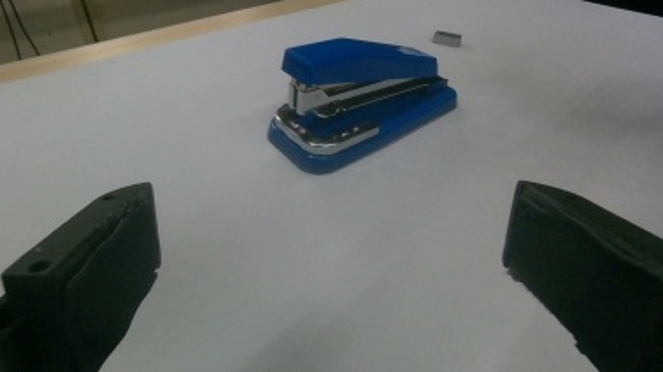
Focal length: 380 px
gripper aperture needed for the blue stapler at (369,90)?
0.071m

